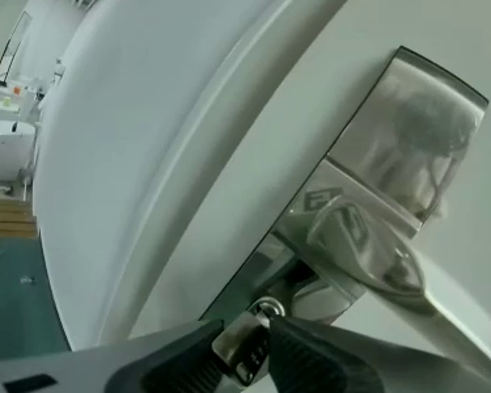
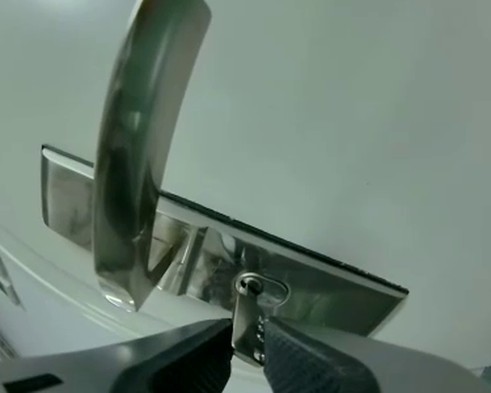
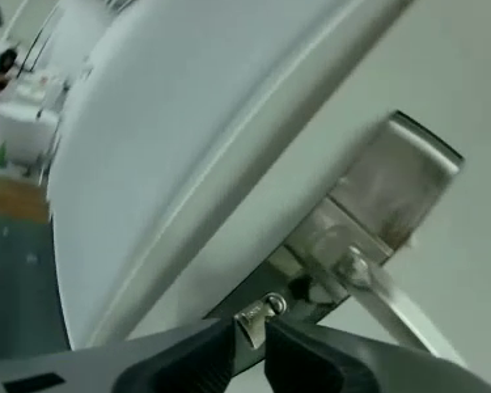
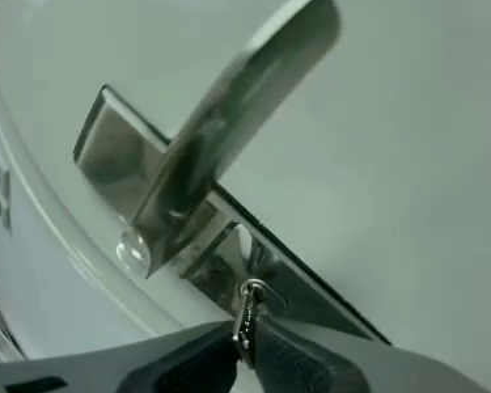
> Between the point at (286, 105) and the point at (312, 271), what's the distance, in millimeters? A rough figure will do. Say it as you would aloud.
one hundred three millimetres
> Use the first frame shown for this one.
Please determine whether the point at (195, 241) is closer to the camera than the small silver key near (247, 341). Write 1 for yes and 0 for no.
0
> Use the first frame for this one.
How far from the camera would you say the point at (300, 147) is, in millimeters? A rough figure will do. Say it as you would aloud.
one hundred thirty-one millimetres
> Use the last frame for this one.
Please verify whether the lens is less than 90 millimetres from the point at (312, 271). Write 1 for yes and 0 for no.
0
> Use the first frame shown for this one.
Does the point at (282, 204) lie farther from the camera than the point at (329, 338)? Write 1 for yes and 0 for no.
1
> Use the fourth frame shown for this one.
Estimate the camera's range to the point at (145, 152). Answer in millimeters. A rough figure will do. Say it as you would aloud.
one hundred twenty-eight millimetres
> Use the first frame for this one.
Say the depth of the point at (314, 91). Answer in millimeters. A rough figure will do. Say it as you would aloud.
one hundred twenty-nine millimetres
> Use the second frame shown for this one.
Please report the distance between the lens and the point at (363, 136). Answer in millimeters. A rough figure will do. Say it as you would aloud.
one hundred eight millimetres
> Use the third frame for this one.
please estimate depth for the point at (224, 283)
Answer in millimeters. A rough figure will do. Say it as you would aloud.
one hundred seventy-four millimetres
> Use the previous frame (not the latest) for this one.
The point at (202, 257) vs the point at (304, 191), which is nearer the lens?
the point at (304, 191)
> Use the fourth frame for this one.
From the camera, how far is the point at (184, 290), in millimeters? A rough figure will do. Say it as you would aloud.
one hundred thirty-eight millimetres
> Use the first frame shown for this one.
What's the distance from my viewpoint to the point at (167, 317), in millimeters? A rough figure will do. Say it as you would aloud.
one hundred sixty-seven millimetres
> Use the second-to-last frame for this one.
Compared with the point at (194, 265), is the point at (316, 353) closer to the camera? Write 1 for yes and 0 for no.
1
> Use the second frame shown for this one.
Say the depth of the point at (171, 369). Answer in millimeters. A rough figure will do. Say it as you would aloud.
fifty-one millimetres
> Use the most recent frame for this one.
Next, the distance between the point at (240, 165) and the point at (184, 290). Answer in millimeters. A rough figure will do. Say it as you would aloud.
one hundred two millimetres
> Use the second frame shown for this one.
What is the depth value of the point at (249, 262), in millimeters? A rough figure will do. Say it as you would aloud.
one hundred thirty-two millimetres
